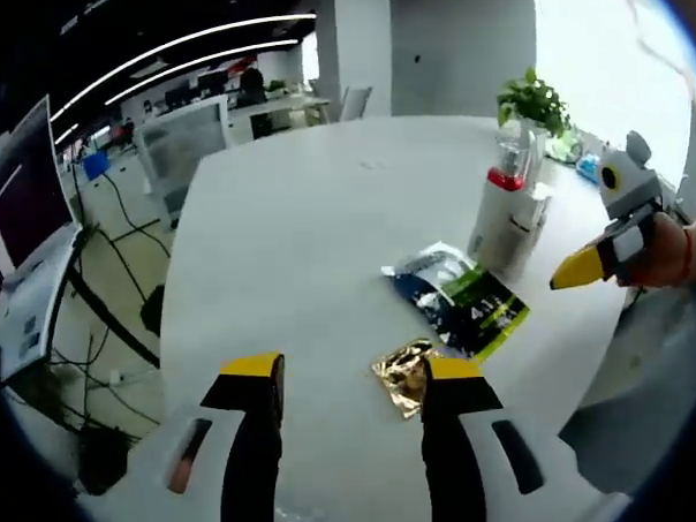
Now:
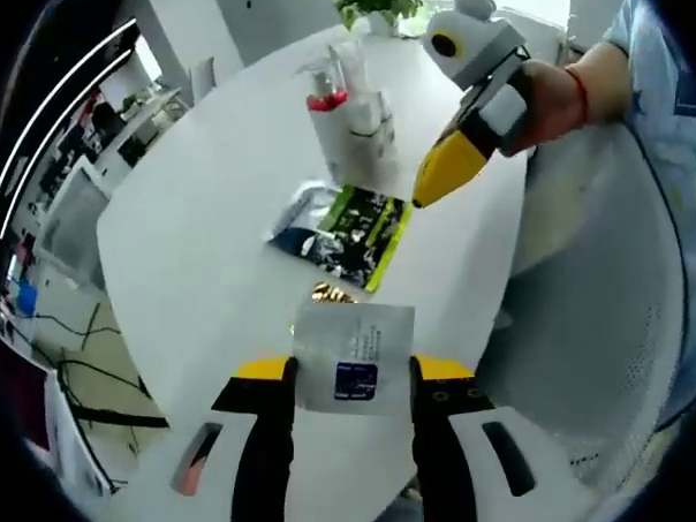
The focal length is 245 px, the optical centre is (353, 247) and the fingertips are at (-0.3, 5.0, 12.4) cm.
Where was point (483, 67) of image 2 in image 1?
[628, 205]
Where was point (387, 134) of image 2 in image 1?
[534, 238]
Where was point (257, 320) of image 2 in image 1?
[336, 341]
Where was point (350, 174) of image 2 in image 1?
[489, 257]
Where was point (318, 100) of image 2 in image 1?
[499, 176]
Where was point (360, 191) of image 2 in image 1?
[489, 276]
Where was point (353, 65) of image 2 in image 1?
[536, 160]
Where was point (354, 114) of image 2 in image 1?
[521, 205]
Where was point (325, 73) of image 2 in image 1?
[517, 155]
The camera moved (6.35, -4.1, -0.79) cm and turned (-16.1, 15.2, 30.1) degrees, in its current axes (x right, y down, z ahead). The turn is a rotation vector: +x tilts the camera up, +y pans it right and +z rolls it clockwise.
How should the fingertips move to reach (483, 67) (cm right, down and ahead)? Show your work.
Match in image 1: (628, 205)
Lens distortion: too large to triangulate
Depth ≈ 13.0 cm
Right of the camera ≈ 10.0 cm
Down from the camera ≈ -13.9 cm
Offset = (right, down, depth) - fingertips = (10.0, -13.9, 13.0) - (-0.3, 5.0, 12.4) = (10.3, -18.9, 0.6) cm
Between the fingers? no
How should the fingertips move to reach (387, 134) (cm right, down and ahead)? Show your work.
Match in image 1: (534, 238)
Lens distortion: too large to triangulate
Depth ≈ 26.4 cm
Right of the camera ≈ 4.0 cm
Down from the camera ≈ -13.3 cm
Offset = (right, down, depth) - fingertips = (4.0, -13.3, 26.4) - (-0.3, 5.0, 12.4) = (4.3, -18.3, 14.0) cm
Between the fingers? no
